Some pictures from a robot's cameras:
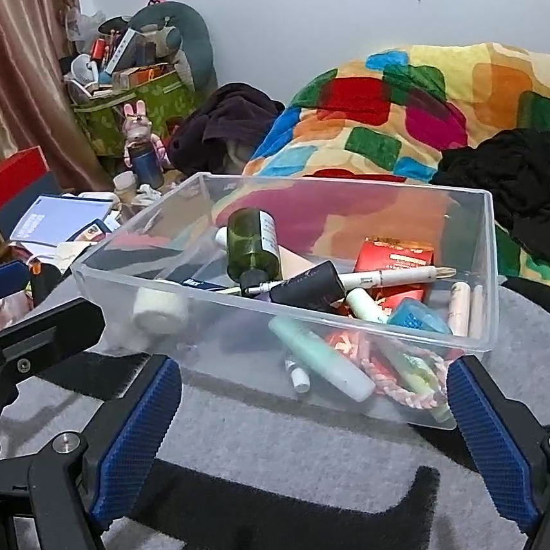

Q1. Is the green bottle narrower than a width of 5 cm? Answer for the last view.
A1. Yes

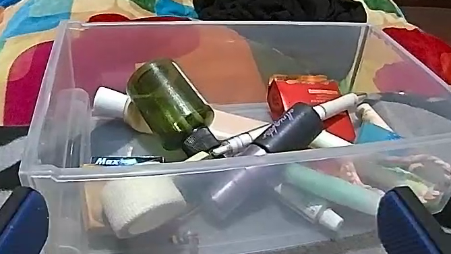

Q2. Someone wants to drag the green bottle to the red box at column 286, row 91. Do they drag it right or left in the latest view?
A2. right

